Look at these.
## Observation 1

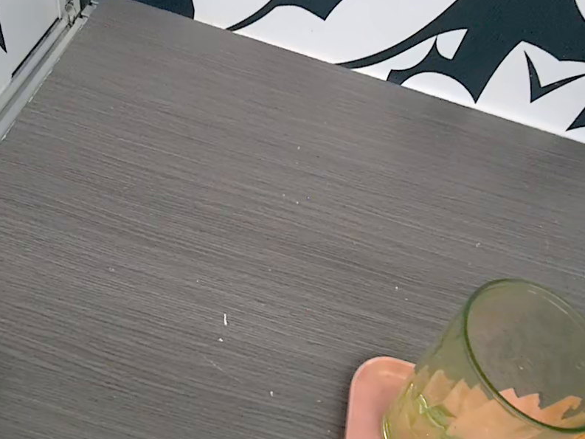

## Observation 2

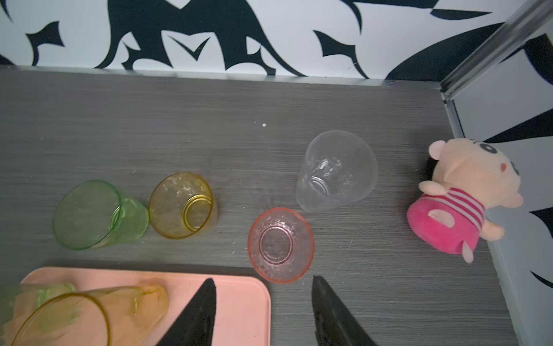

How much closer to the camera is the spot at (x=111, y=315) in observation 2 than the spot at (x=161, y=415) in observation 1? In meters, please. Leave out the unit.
0.159
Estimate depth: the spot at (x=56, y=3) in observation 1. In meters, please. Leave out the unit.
0.642
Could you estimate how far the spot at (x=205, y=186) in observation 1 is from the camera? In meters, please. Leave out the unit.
0.485
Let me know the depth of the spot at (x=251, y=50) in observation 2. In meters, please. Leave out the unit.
0.414
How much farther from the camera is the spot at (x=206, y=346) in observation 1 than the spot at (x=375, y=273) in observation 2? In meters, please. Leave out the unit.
0.062
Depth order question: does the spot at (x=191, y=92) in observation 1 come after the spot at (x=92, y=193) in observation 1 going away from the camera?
Yes.
